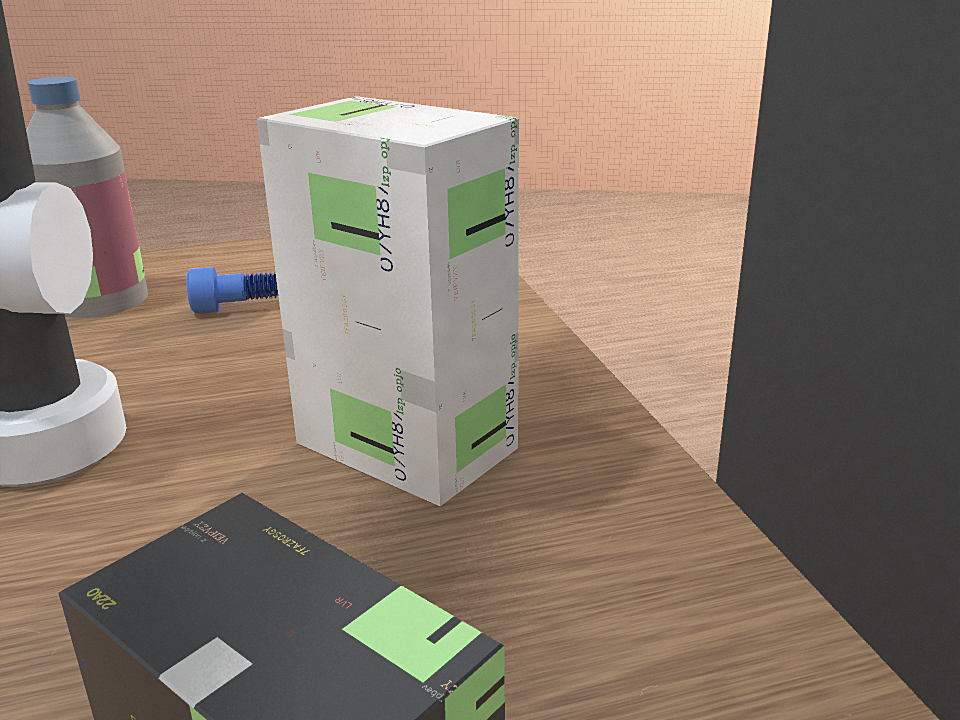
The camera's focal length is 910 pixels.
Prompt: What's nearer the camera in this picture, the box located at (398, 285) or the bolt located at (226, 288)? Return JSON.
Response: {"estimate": "box"}

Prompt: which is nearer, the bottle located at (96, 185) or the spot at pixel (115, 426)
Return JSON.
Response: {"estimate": "spot at pixel (115, 426)"}

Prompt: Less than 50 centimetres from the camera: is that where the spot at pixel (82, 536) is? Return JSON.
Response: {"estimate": true}

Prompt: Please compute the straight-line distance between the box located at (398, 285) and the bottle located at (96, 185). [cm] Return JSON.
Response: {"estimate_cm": 32.1}

